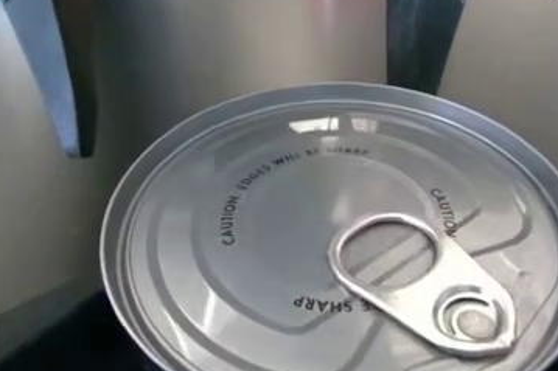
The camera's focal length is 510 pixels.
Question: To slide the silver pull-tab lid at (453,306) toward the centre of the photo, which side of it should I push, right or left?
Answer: Right.

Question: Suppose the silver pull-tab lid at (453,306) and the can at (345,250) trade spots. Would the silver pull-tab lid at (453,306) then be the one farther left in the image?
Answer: Yes.

